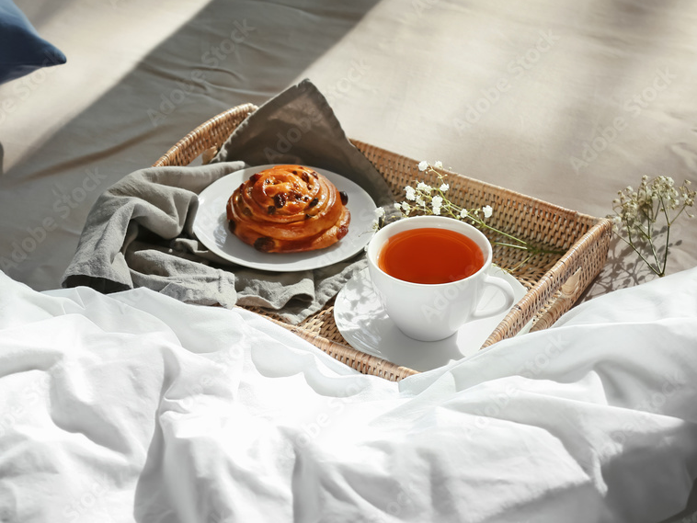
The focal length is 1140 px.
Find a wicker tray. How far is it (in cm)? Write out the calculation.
Position in the image: (470, 192)
Edges: (157, 163), (591, 277)
Size in pixels = √((591 - 157)² + (277 - 163)²) = 449 px
Real size ≈ 38.5 cm
Depth = focal length × real size / size in pixels = 1140 × 38.5 / 449 = 97.8 cm
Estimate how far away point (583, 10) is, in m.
1.331
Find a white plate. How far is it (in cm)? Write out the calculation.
Position in the image: (400, 346)
Edges: (337, 324), (529, 326)
Size in pixels = √((529 - 337)² + (326 - 324)²) = 192 px
Real size ≈ 15.4 cm
Depth = focal length × real size / size in pixels = 1140 × 15.4 / 192 = 91.4 cm
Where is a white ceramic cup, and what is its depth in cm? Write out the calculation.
Position in the image: (434, 299)
Edges: (370, 264), (506, 308)
Size in pixels = √((506 - 370)² + (308 - 264)²) = 143 px
Real size ≈ 11.1 cm
Depth = focal length × real size / size in pixels = 1140 × 11.1 / 143 = 88.5 cm
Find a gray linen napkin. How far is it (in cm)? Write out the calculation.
Position in the image: (170, 207)
Edges: (62, 284), (360, 154)
Size in pixels = √((360 - 62)² + (284 - 154)²) = 325 px
Real size ≈ 28.5 cm
Depth = focal length × real size / size in pixels = 1140 × 28.5 / 325 = 100.0 cm
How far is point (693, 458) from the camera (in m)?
0.685
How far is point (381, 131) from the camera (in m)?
1.203
